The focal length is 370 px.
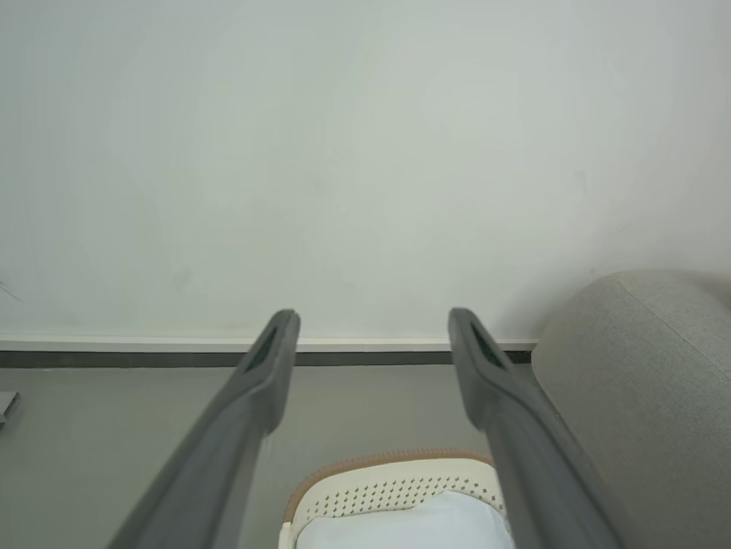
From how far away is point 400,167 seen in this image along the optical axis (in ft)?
1.853

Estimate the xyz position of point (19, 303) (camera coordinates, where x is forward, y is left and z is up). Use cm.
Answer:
(56.9, 55.3, -4.6)

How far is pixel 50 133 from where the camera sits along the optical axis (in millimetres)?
458

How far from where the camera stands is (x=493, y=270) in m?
0.704

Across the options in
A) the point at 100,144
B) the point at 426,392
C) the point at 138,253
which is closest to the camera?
the point at 100,144

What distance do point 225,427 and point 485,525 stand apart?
52.4cm

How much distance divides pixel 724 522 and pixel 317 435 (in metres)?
0.535

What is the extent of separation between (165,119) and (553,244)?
0.658 meters

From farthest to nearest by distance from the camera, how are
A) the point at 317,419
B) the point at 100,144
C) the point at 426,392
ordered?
the point at 426,392 > the point at 317,419 > the point at 100,144

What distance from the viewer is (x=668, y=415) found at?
43.9cm

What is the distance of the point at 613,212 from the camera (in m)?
0.676

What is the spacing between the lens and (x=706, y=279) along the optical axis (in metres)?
0.561

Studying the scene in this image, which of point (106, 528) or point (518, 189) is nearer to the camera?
point (106, 528)

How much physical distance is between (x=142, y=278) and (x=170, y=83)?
0.976ft

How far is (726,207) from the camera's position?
2.338ft

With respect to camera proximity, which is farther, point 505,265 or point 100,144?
point 505,265

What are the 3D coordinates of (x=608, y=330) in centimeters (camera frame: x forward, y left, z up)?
(54.3, -36.0, -8.3)

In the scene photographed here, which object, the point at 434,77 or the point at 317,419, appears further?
the point at 317,419

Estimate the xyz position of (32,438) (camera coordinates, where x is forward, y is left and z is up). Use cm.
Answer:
(52.8, 50.5, -24.8)

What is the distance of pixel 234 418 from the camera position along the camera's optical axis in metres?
0.071

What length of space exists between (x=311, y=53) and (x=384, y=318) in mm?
452

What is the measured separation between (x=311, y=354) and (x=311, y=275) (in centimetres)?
18.4

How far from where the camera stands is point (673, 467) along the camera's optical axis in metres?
0.422
